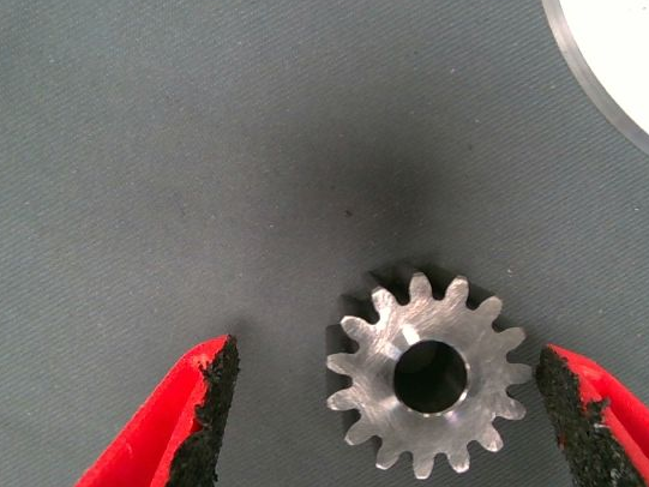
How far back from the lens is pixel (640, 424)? Roughly 7.0 centimeters.
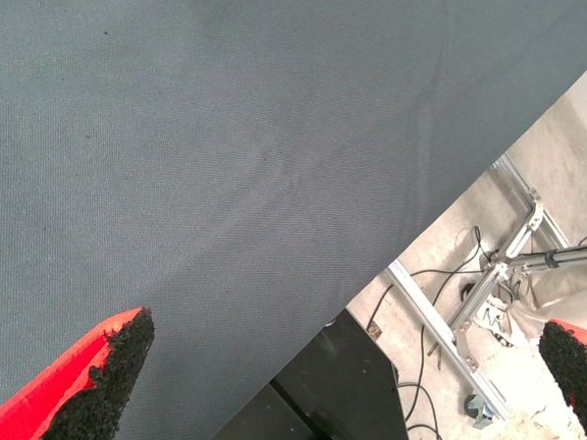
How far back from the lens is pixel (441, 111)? Roughly 25.1 centimeters.
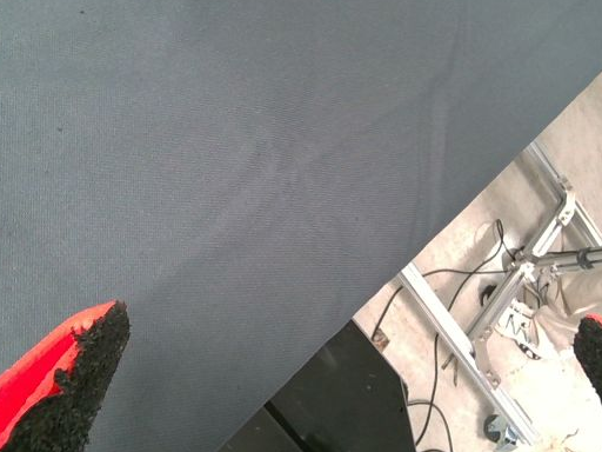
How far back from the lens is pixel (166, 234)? Roughly 17.4 centimeters.
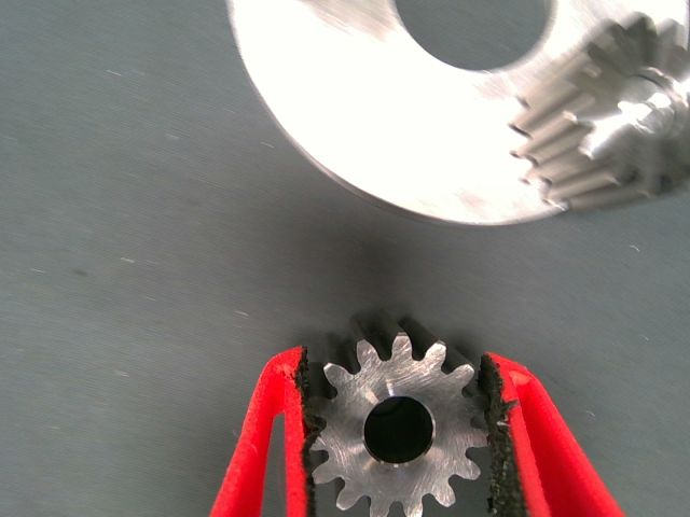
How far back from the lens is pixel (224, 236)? Roughly 11.2 centimeters.
